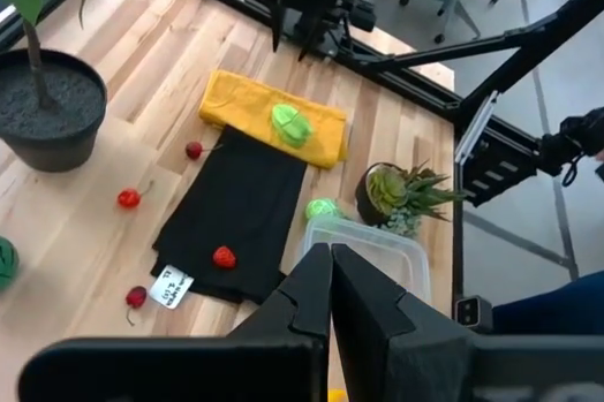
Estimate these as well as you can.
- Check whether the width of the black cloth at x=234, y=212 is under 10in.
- Yes
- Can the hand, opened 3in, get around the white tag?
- Yes
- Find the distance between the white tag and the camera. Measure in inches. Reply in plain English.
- About 17.1in.
